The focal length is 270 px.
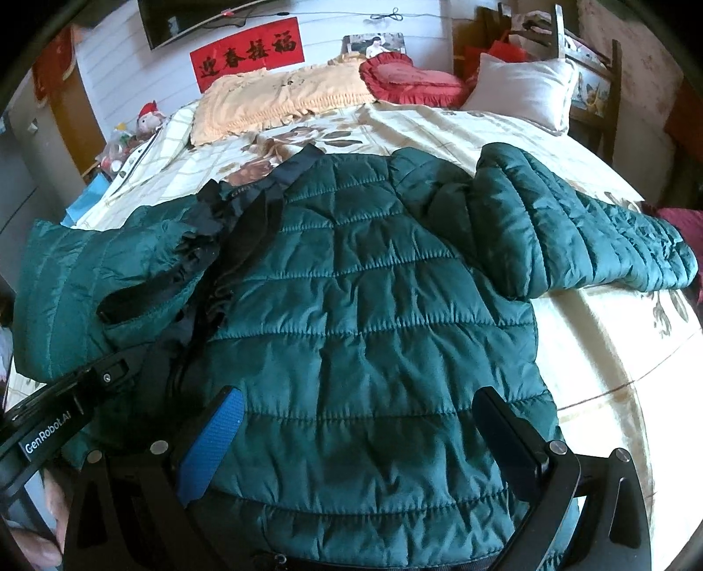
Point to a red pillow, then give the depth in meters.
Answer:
(409,81), 0.620 meters

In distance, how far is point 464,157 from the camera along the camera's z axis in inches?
12.18

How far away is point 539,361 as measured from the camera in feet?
0.484

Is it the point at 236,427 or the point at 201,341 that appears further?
the point at 201,341

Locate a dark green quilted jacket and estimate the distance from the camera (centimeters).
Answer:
[374,308], 16.1 centimeters

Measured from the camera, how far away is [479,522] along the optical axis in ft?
0.274

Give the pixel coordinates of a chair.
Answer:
[589,57]

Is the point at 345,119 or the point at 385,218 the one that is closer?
the point at 385,218

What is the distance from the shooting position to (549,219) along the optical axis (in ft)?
0.454

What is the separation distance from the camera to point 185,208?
270 mm

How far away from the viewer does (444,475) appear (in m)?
0.100

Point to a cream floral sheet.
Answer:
(615, 352)

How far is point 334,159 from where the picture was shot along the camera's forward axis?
26.7cm

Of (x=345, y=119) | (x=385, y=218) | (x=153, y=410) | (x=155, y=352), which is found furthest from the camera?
(x=345, y=119)

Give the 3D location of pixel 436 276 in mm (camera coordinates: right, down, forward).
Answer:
(51, -22, 162)

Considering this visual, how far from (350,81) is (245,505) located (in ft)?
3.409

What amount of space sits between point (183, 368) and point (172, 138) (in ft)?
3.301

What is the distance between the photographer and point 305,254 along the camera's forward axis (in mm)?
200

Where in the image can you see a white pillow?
(523, 86)

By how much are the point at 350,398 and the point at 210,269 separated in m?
0.148

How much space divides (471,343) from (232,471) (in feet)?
0.461

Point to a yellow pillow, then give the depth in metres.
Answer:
(281,101), 0.668 metres

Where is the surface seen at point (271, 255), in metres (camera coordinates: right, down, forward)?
(-0.064, -0.044, 0.201)
